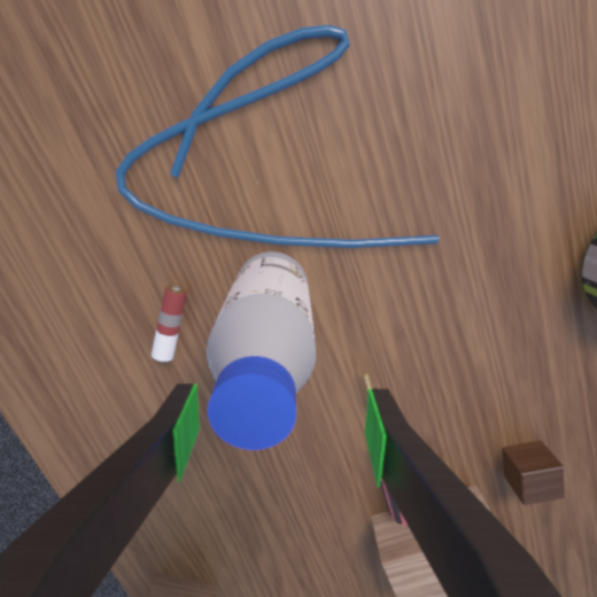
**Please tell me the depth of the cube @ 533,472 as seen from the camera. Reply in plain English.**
The range from the camera to the cube @ 533,472 is 0.286 m.

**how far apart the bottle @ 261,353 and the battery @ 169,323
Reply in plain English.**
Taking depth into account, the bottle @ 261,353 and the battery @ 169,323 are 0.132 m apart.

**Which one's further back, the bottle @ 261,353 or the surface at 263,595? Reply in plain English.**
In this photo, of the bottle @ 261,353 and the surface at 263,595, the more distant one is the surface at 263,595.

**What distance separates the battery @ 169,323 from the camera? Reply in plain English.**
The range from the camera to the battery @ 169,323 is 0.261 m.

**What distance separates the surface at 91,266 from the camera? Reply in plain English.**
The distance between the lens and the surface at 91,266 is 0.262 m.

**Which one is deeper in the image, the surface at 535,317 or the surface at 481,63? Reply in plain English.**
Of the surface at 481,63 and the surface at 535,317, the one farther from the camera is the surface at 535,317.

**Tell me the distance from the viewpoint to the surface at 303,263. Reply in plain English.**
In camera coordinates, the surface at 303,263 has a depth of 0.264 m.

